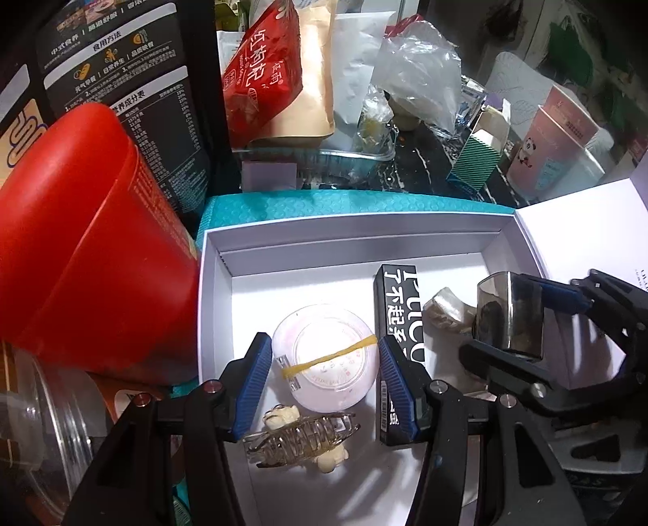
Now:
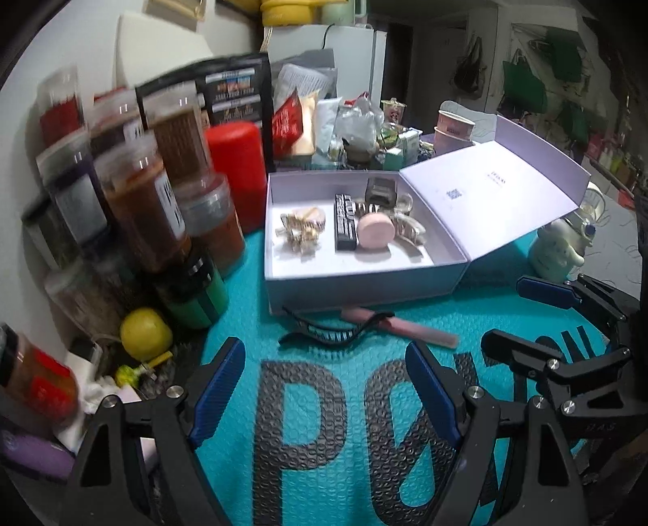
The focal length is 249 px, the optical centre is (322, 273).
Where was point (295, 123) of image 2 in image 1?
[281, 59]
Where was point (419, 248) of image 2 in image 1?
hidden
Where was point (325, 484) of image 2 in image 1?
out of view
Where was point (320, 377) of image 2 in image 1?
out of view
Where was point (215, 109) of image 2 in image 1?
[51, 79]
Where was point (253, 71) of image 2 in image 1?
out of view
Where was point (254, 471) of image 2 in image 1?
out of view
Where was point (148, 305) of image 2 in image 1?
out of view
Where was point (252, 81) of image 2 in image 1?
out of view
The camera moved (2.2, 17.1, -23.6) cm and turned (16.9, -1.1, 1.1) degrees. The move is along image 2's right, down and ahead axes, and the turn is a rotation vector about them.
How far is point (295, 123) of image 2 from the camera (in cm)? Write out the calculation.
Match in image 1: (281, 59)
Lens distortion: too large to triangulate
Estimated depth ≈ 39.8 cm
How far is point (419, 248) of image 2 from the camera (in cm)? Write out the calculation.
Match in image 1: hidden, so can't triangulate
Estimated depth ≈ 33.8 cm
